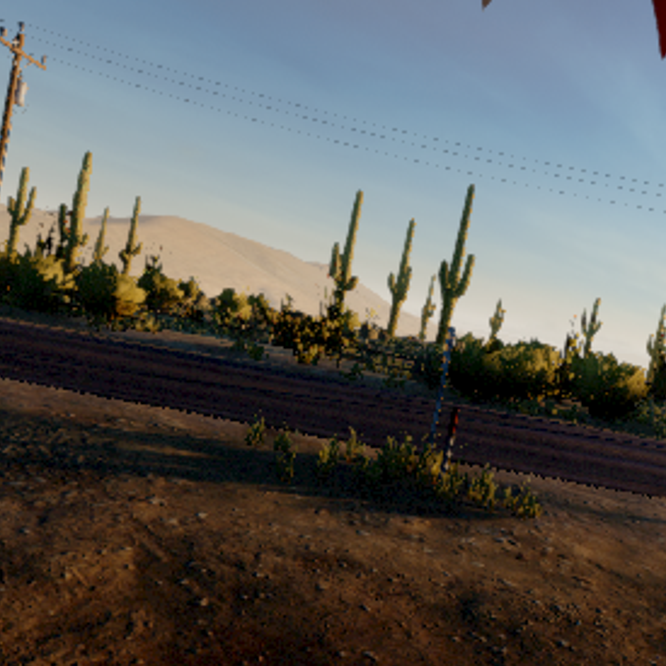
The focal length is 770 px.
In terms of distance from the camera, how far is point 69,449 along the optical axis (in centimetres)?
798

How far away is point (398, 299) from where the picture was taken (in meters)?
66.8

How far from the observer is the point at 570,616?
5220 mm

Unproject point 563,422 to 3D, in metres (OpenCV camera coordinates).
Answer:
(5.89, 2.30, 18.78)

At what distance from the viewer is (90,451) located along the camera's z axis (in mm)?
8008

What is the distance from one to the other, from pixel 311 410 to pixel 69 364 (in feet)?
13.3

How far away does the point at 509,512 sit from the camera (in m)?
7.92

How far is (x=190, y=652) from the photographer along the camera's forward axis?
418cm

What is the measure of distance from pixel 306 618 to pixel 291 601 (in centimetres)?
23

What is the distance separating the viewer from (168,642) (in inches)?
168

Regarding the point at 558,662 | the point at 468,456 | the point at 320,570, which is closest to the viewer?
the point at 558,662

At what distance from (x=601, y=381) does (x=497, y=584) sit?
16583 mm

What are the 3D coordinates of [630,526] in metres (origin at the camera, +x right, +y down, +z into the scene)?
(3.33, 2.17, 8.07)

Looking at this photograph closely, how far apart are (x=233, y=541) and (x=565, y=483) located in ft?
18.7

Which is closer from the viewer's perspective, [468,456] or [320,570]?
[320,570]

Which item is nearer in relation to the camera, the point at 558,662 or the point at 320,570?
the point at 558,662

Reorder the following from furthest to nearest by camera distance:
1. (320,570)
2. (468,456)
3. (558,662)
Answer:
(468,456), (320,570), (558,662)

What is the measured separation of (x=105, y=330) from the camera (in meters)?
22.8

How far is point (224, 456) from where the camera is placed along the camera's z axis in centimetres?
880

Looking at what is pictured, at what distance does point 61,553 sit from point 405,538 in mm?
2734

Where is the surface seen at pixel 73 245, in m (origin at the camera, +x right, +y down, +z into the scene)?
(-15.56, -5.21, 52.75)

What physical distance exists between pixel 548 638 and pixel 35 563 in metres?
3.25
